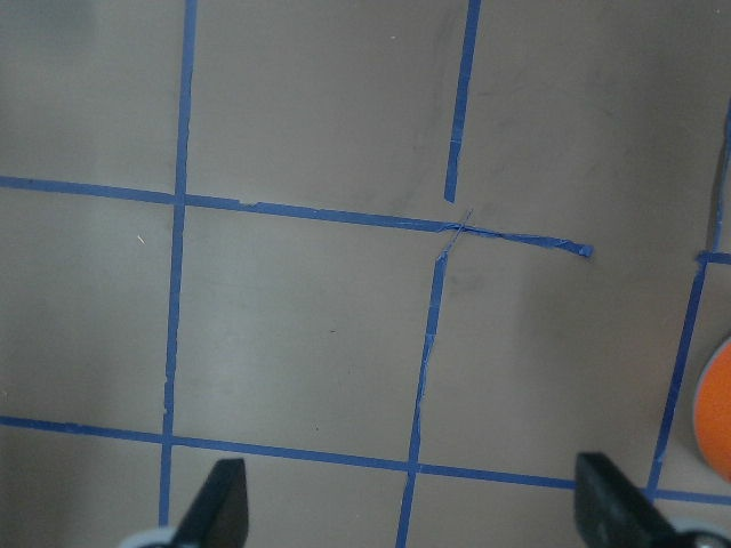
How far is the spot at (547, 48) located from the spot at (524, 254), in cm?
18.1 cm
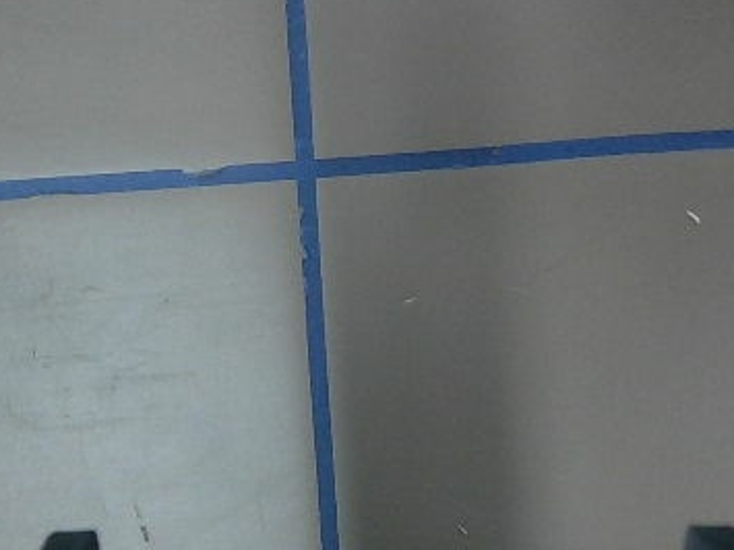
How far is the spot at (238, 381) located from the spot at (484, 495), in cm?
15.0 cm
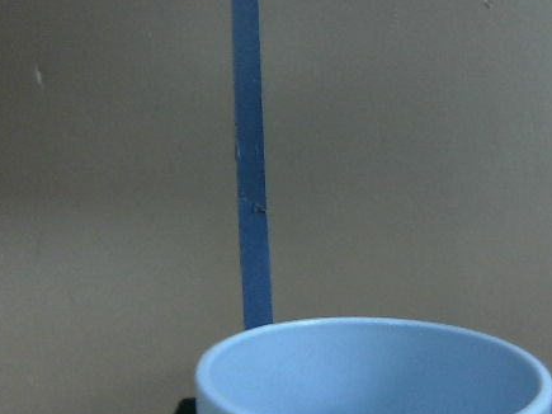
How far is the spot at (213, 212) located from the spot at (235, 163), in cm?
1.9 cm
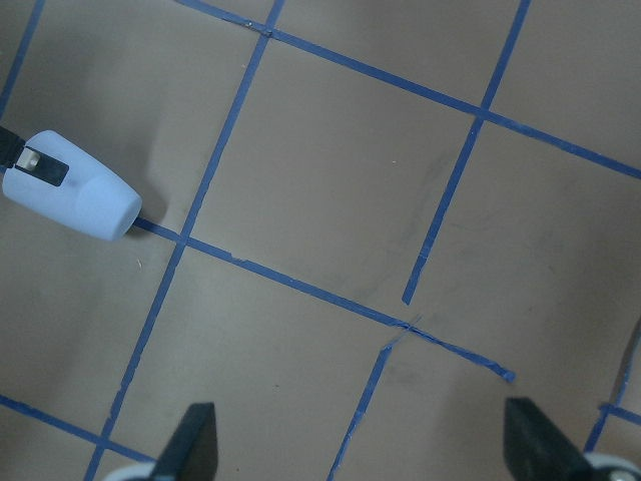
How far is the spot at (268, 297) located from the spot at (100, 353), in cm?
19.2 cm
